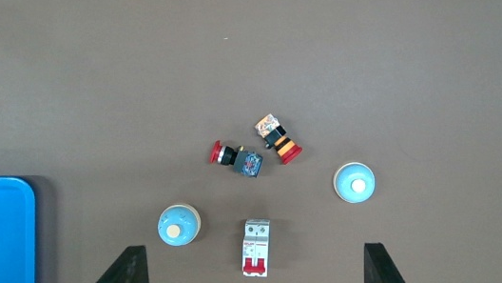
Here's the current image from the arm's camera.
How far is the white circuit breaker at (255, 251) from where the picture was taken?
52.3 cm
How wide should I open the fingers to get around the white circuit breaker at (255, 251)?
3.7 cm
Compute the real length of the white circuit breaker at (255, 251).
7.8 cm
